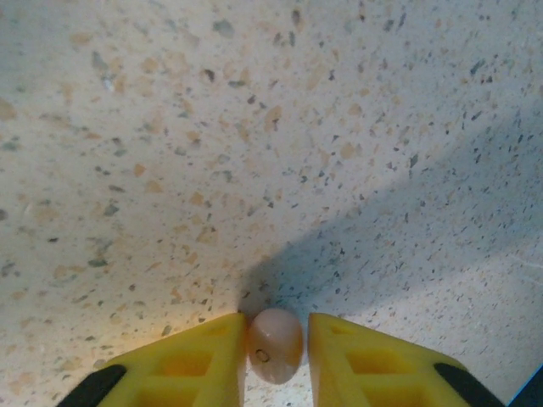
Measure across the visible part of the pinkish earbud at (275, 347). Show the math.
Real size ≈ 2.1 cm
Endpoints: (275, 308), (275, 383)
Size in the image = 383 − 308 = 75 px
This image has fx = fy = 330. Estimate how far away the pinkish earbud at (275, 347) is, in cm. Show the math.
Distance from the camera = focal length × real size ÷ size in the image = 330 × 2.1 ÷ 75 = 9.2 cm
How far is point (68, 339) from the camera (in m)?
0.069
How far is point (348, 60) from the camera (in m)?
0.073
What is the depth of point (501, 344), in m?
0.237
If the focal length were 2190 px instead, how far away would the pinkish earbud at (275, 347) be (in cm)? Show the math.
Distance from the camera = focal length × real size ÷ size in the image = 2190 × 2.1 ÷ 75 = 61.3 cm
